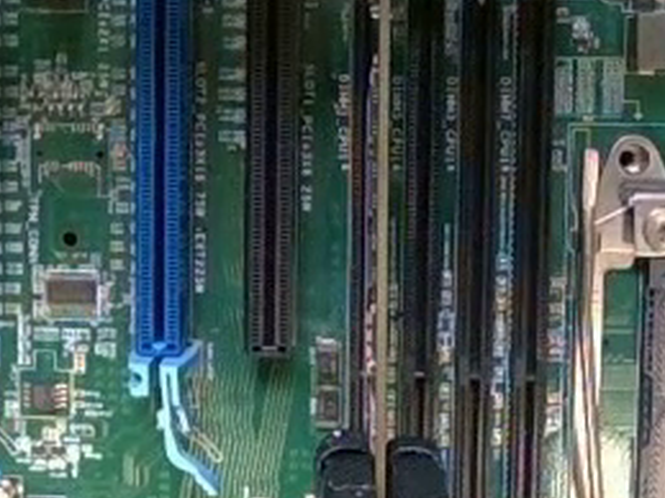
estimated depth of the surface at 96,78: 19.2 centimetres.
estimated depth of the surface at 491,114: 18.8 centimetres.
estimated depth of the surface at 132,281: 19.6 centimetres.
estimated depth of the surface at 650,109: 19.0 centimetres.
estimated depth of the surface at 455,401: 19.6 centimetres.
